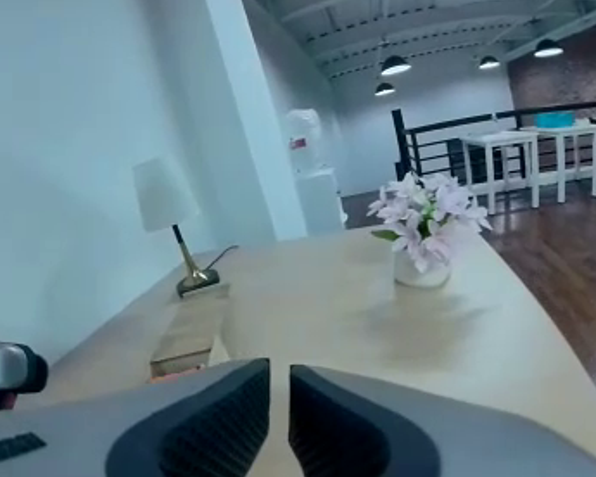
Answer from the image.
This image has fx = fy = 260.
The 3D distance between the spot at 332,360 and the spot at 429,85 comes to 18.4 ft.
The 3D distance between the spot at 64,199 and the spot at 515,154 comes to 14.3 ft.
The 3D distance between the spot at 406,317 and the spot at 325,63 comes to 18.5 ft.
